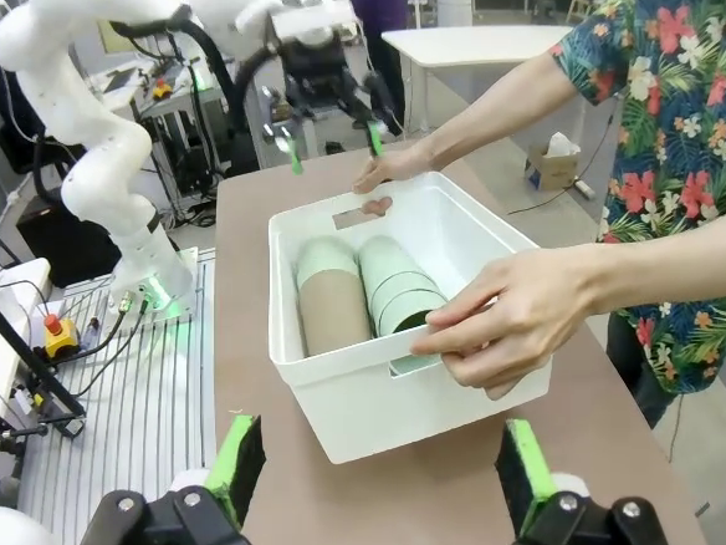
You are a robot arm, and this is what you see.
Operator: The spot at (698,395) and the spot at (489,519): distance? I need it in meters.
Robot: They're about 1.578 metres apart.
Operator: The spot at (165,151) and the spot at (620,258): distance? I need it in meters.
Robot: They're about 2.486 metres apart.
Operator: The spot at (121,334) and the spot at (597,66): distance? I need it in meters.
Robot: They're about 1.072 metres apart.
Operator: Is the spot at (121,334) more in the foreground than the spot at (698,395)?
Robot: Yes
Operator: How far into the scene is the spot at (597,66), counting from the camera? I need it in meters.
Robot: About 0.525 metres.
